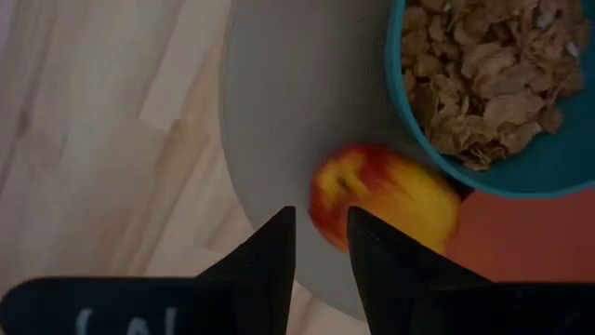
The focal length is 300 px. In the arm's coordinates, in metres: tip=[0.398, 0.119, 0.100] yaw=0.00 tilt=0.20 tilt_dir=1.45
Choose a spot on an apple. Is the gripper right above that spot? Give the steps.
Apple: at (368, 180)
Where the gripper would land: (315, 188)
Error right in the picture ≈ 0.027 m
Error up in the picture ≈ 0.007 m
Picture right, in the arm's axes = (cos(yaw), sin(yaw)) = (cos(0.00), sin(0.00)) = (1.000, 0.000)
Picture up, in the arm's axes = (-sin(yaw), cos(yaw)) = (0.000, 1.000)
Move = error right · picture right + error up · picture up = 0.027 · (1.000, 0.000) + 0.007 · (0.000, 1.000) = (0.027, 0.007) m
New position = tip + move = (0.398, 0.119) + (0.027, 0.007) = (0.425, 0.126) m
Length of the move = √(0.027² + 0.007²) = 0.028 m
Lined up (within 0.02 m)? 0.028 ≥ 0.02, so no
